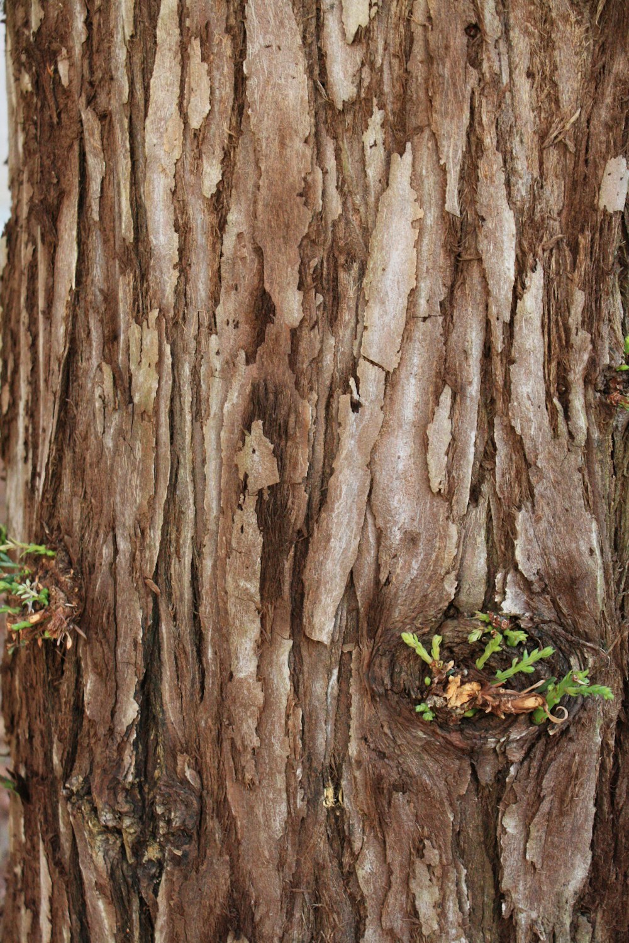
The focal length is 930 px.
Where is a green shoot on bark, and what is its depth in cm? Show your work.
Position in the image: (572, 691)
Opposite edges: (533, 712), (604, 684)
Apparent size = √((604 - 533)² + (712 - 684)²) = 76 px
Physical size ≈ 3.0 cm
Depth = focal length · physical size / apparent size = 930 · 3.0 / 76 = 36.7 cm
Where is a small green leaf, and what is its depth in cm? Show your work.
Position in the image: (524, 663)
Opposite edges: (496, 679), (553, 648)
Apparent size = √((553 - 496)² + (679 - 648)²) = 65 px
Physical size ≈ 2.5 cm
Depth = focal length · physical size / apparent size = 930 · 2.5 / 65 = 35.8 cm
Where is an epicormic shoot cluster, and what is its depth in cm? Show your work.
Position in the image: (492, 691)
Opposite edges: (402, 639), (611, 691)
Apparent size = √((611 - 402)² + (691 - 639)²) = 215 px
Physical size ≈ 8.5 cm
Depth = focal length · physical size / apparent size = 930 · 8.5 / 215 = 36.8 cm
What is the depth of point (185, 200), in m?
0.376
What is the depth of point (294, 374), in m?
0.371
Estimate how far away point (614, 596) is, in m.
0.389
